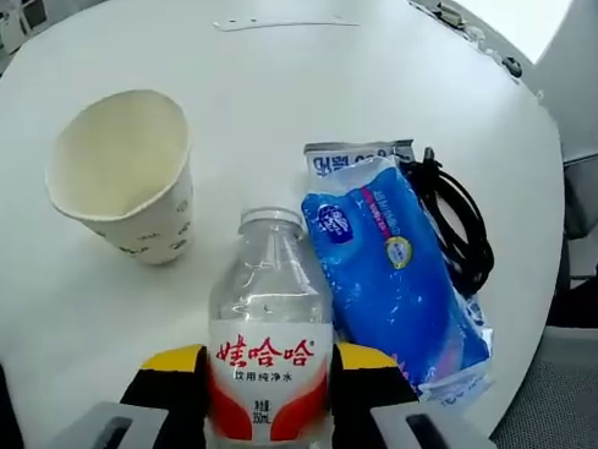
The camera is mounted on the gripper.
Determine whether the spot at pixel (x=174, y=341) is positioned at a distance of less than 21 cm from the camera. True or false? true
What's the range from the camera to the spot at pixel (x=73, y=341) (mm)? 100 mm
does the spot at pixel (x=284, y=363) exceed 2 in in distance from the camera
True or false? true
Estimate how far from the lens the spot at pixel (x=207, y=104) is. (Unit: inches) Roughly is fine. 8 in
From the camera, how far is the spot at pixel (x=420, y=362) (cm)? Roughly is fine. 11 cm
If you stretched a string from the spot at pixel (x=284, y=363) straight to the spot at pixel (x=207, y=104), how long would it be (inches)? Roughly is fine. 8 in
